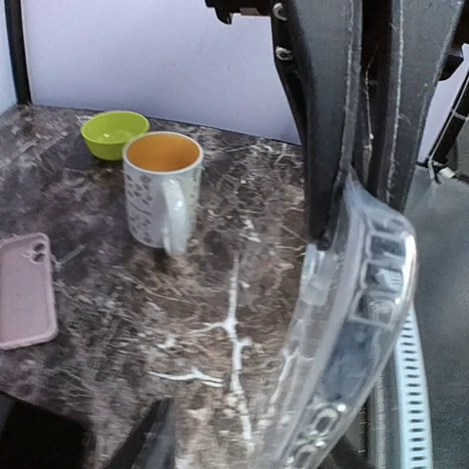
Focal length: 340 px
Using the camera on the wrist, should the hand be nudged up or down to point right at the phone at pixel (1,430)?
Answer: down
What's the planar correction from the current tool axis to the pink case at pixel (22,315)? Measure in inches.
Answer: 9 left, 5 down
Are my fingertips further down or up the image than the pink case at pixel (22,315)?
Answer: down
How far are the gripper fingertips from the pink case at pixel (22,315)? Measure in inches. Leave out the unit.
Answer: 12
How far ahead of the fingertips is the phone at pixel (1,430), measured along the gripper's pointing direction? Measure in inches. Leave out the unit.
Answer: 3
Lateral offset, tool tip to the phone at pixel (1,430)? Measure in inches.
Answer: 8 left
